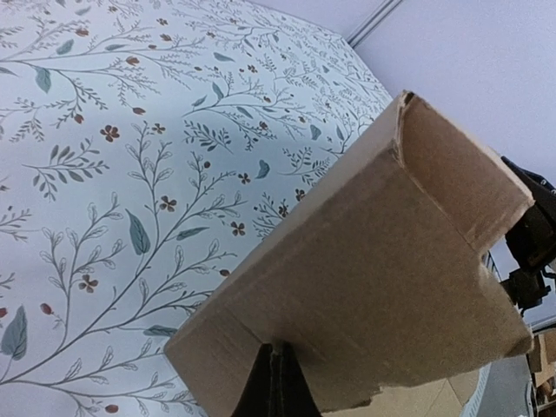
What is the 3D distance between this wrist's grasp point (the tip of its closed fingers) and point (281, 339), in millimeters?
7

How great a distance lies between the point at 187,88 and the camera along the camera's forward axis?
0.291 m

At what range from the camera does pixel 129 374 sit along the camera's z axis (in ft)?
0.480

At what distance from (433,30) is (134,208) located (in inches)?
33.19

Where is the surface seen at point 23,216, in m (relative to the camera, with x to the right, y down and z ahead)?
(-0.166, 0.008, 0.148)

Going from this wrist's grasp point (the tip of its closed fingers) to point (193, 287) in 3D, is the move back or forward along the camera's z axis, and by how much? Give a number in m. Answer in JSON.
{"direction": "forward", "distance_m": 0.108}

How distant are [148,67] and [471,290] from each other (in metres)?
0.326

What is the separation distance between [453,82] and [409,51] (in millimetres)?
154

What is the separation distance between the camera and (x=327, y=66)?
55.3 centimetres

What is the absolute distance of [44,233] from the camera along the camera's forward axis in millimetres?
153

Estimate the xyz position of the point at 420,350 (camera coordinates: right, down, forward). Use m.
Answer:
(0.044, 0.045, 0.076)

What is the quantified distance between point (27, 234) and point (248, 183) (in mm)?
195

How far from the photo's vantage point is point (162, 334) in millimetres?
172

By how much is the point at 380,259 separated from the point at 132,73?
29.0 cm

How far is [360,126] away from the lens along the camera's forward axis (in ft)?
1.615

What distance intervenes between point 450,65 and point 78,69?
81.2 cm

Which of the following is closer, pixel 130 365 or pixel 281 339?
pixel 281 339

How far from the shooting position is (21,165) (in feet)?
0.519

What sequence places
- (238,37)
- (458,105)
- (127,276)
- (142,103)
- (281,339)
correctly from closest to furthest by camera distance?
(281,339), (127,276), (142,103), (238,37), (458,105)

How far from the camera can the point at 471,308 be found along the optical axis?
6.6 cm

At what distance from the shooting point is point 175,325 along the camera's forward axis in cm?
18.0

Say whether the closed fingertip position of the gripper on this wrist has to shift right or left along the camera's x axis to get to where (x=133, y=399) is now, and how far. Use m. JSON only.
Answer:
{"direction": "left", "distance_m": 0.087}

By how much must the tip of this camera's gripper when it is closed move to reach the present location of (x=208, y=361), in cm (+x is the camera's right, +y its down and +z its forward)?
(-3.1, 1.9, 2.7)

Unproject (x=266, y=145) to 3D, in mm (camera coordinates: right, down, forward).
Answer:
(-10, -64, 319)

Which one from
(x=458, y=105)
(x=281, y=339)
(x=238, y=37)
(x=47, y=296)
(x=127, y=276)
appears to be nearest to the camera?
(x=281, y=339)

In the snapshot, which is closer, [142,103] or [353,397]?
[353,397]
